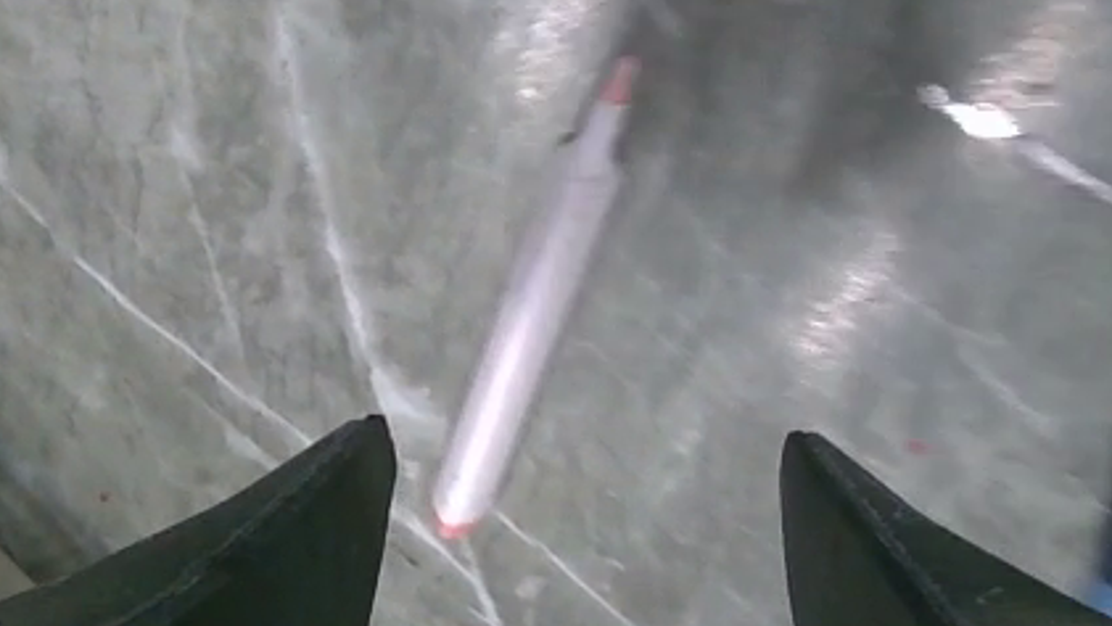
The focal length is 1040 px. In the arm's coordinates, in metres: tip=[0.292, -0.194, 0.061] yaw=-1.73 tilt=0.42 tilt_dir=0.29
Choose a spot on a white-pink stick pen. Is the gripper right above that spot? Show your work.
White-pink stick pen: at (558, 254)
Going straight down, the gripper lands at: (653, 289)
Offset right in the image ~ -0.017 m
Offset up in the image ~ 0.006 m
Image right, in the arm's axes = (cos(yaw), sin(yaw)) = (cos(-1.73), sin(-1.73)) = (-0.159, -0.987)
Image up, in the arm's axes = (-sin(yaw), cos(yaw)) = (0.987, -0.159)
Move = offset right * image right + offset up * image up = -0.017 * (-0.159, -0.987) + 0.006 * (0.987, -0.159) = (0.009, 0.016) m
New position = tip + move = (0.292, -0.194) + (0.009, 0.016) = (0.301, -0.178) m
Distance to move = sqrt(0.009**2 + 0.016**2) = 0.018 m
Lined up (within 0.02 m)? 0.018 < 0.02, so yes
